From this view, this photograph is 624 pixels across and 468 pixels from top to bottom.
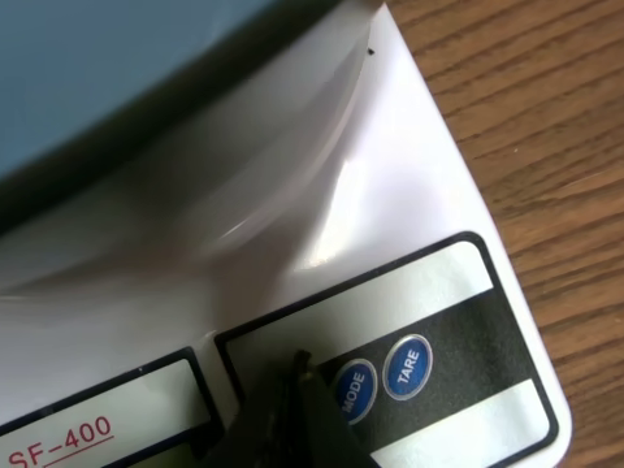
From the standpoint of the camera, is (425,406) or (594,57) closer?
(425,406)

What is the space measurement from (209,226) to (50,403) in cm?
5.2

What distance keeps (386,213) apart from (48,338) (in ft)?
0.27

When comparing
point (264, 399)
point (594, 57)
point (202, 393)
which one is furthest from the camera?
point (594, 57)

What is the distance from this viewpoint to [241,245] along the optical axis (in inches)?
3.82

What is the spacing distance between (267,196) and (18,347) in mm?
65

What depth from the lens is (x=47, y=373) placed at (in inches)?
3.57

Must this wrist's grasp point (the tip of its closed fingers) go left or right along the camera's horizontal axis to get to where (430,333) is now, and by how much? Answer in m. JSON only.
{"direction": "right", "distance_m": 0.032}

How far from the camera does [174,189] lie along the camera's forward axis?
0.10 metres

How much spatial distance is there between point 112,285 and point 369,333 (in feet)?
0.20

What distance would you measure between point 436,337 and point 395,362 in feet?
0.04

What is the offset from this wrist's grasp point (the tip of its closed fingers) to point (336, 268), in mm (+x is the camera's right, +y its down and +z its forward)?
(10, -26, 4)

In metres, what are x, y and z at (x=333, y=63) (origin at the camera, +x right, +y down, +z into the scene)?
(0.005, -0.042, 0.103)

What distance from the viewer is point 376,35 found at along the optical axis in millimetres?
108

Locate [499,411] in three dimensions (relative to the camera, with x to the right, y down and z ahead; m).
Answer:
(0.045, 0.042, 0.101)

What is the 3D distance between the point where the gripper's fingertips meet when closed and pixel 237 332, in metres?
0.02

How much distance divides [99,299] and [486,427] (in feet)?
0.31

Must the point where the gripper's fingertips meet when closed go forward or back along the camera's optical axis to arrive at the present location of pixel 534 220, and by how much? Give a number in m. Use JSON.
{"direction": "forward", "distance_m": 0.033}

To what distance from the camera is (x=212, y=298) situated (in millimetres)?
95

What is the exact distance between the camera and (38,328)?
91mm

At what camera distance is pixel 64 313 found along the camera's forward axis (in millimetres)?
92

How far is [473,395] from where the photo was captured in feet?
0.33

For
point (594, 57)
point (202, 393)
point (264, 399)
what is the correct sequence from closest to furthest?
1. point (264, 399)
2. point (202, 393)
3. point (594, 57)

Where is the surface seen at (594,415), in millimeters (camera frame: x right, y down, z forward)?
(79, 50, 119)

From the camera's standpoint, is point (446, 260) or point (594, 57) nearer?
point (446, 260)

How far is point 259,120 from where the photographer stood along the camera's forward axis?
98 millimetres
